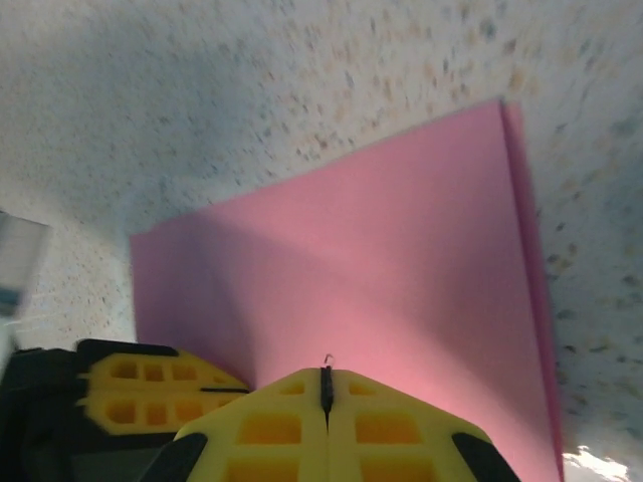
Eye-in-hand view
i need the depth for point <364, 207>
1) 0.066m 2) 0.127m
2) 0.127m
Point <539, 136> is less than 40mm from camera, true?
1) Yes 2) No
2) No
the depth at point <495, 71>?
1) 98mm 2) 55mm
1) 98mm
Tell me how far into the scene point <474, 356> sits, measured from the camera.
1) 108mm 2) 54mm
1) 108mm
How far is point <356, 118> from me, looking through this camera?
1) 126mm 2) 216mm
1) 126mm
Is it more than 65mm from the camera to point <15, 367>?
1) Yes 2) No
1) Yes
